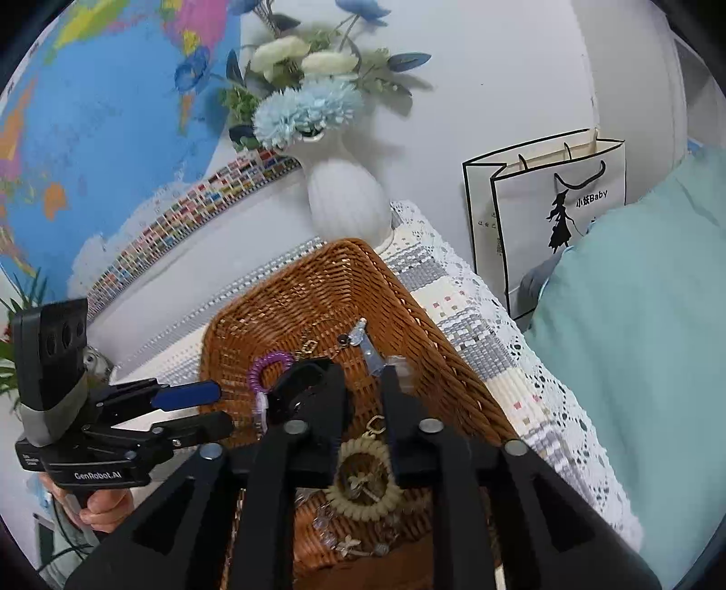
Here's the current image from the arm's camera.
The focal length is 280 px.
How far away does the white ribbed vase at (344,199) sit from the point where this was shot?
About 29 cm.
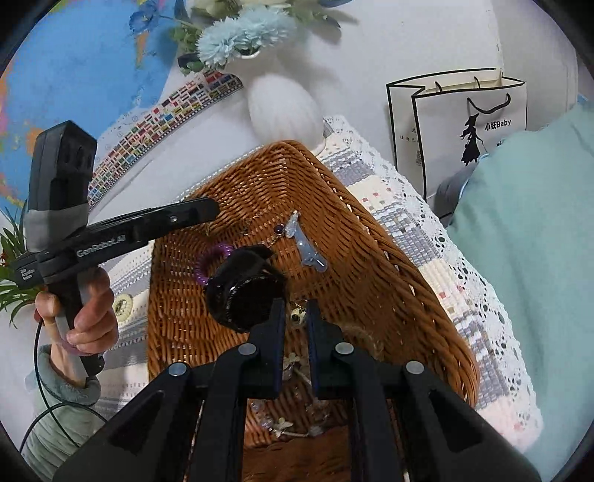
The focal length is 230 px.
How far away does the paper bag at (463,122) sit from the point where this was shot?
About 27 cm.
